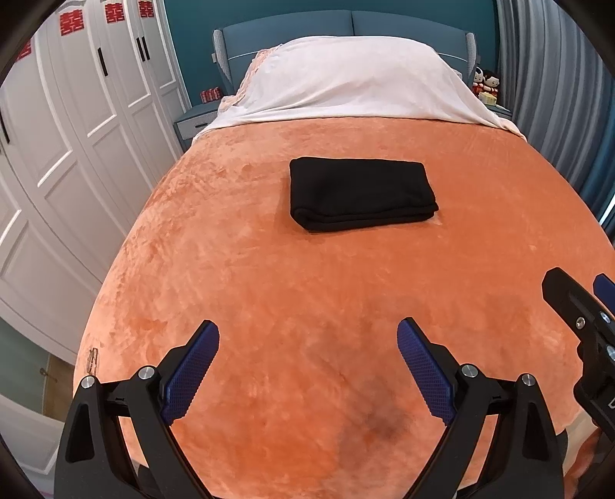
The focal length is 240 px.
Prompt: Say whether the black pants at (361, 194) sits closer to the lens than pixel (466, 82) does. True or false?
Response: true

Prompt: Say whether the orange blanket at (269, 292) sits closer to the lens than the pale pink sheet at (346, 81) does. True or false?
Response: true

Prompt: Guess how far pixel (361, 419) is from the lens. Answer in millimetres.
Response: 245 mm

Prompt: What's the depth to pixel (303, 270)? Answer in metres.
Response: 0.405 m

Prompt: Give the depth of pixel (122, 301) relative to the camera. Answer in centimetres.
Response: 38.6 cm

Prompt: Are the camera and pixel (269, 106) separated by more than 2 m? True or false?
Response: false

